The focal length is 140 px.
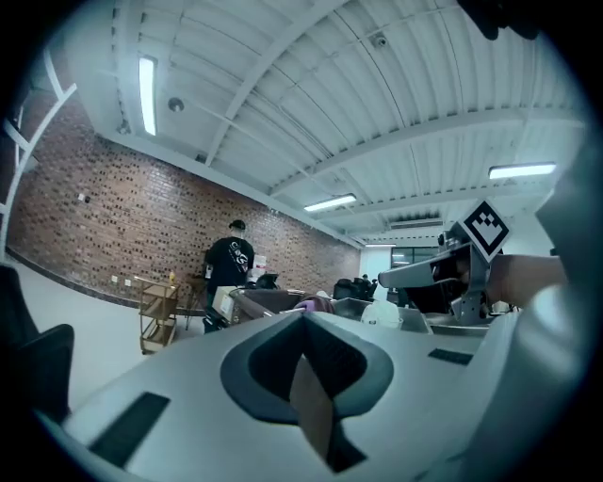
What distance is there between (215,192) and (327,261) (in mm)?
4600

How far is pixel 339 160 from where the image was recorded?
2.295m

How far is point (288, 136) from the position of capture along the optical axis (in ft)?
6.978

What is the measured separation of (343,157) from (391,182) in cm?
145.6

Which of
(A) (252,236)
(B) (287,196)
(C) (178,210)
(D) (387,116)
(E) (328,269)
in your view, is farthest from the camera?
(E) (328,269)

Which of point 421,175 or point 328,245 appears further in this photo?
point 328,245

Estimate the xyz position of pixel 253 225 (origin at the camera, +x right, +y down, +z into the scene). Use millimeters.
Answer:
(-1260, -317, 3539)

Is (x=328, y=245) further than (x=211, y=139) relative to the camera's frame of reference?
Yes

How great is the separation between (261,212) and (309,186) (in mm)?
1454

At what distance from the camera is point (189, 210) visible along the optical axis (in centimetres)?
247.4

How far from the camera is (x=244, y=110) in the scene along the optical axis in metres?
1.650

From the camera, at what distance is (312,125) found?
1880mm

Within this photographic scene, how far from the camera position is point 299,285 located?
4.534 meters

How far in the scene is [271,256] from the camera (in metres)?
3.858

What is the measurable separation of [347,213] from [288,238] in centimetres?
203.1

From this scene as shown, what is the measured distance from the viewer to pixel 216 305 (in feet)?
4.652

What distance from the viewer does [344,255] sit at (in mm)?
6526

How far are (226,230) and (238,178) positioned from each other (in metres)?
1.461

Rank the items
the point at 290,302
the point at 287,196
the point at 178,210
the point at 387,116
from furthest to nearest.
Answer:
the point at 287,196 > the point at 178,210 > the point at 387,116 > the point at 290,302

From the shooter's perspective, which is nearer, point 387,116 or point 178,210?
point 387,116

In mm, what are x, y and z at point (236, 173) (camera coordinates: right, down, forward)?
(-1723, -1657, 3286)

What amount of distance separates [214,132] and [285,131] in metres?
1.365

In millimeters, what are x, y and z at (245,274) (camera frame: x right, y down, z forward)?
(-828, 532, 1931)
